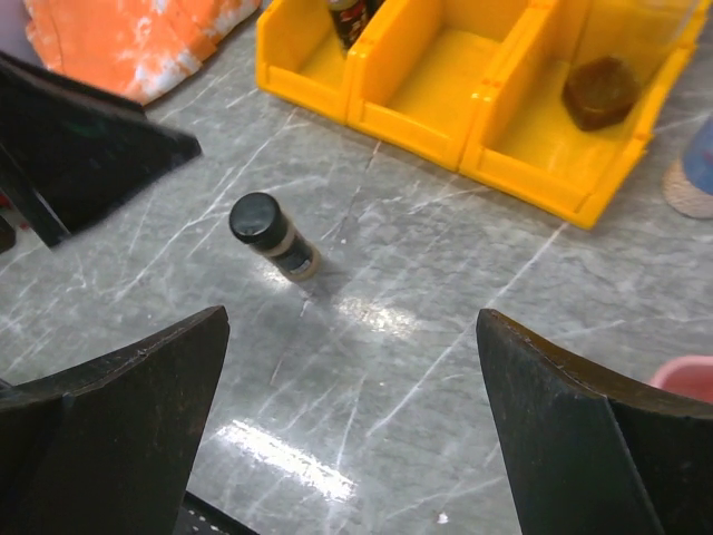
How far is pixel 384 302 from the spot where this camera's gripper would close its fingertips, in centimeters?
24.4

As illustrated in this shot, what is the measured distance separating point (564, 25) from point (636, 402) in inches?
16.80

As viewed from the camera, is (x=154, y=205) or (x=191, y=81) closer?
(x=154, y=205)

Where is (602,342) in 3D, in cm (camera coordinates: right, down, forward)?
(18.8, 6.1, 34.5)

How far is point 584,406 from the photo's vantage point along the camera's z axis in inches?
3.00

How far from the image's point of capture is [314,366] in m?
0.385

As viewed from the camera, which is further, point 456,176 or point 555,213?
point 456,176

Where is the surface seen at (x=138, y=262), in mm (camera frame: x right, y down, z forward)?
(-239, -3, 459)

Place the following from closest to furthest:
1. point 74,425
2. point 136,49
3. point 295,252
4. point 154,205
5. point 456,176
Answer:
1. point 74,425
2. point 295,252
3. point 456,176
4. point 154,205
5. point 136,49

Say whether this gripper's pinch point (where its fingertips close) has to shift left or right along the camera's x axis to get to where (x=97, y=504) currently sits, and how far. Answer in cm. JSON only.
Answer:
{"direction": "left", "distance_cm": 4.4}

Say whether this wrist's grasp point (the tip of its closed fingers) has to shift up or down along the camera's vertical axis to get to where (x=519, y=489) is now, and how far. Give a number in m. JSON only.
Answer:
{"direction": "down", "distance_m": 0.038}

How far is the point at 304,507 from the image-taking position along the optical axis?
34.9 centimetres

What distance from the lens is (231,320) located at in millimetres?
416

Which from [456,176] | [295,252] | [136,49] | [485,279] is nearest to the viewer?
[295,252]

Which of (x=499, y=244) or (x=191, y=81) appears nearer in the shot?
(x=499, y=244)

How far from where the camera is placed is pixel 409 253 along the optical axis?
0.402 meters

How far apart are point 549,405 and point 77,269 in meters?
0.521

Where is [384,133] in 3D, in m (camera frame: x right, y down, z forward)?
(0.019, -0.125, 0.413)

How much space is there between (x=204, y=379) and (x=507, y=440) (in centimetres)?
8.9

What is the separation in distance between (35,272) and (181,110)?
0.246m

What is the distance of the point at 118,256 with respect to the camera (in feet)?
1.532

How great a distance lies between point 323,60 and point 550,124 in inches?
10.16

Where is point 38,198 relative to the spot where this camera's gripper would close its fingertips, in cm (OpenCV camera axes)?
(-12.9, -4.6, 2.9)

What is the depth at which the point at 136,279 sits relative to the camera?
1.486 ft

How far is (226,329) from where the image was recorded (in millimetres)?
152

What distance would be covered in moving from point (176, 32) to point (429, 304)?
0.428 m

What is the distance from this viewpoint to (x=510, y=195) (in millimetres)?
401
